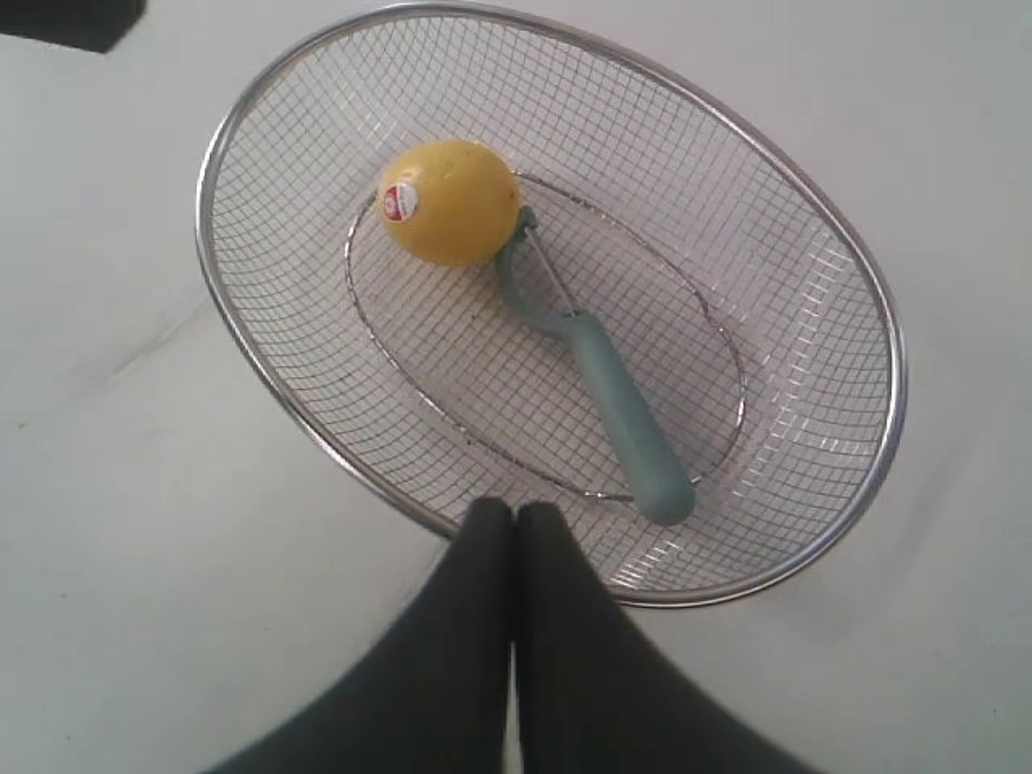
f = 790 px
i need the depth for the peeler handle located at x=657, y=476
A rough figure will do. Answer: 33 cm
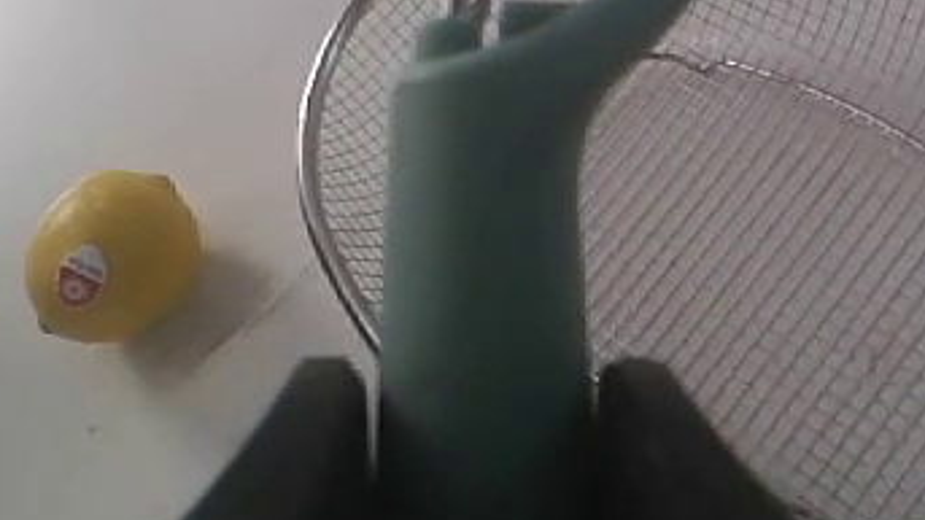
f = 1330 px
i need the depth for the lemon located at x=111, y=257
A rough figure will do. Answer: 46 cm
